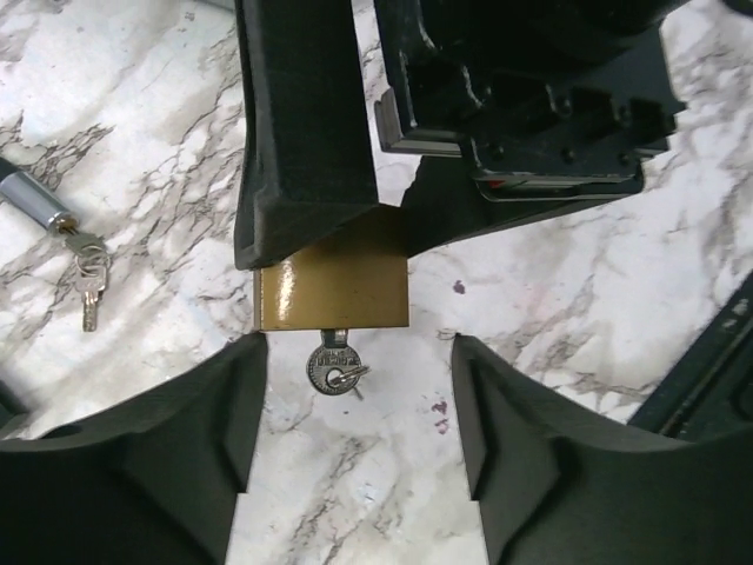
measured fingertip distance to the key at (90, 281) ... 21.6 cm.
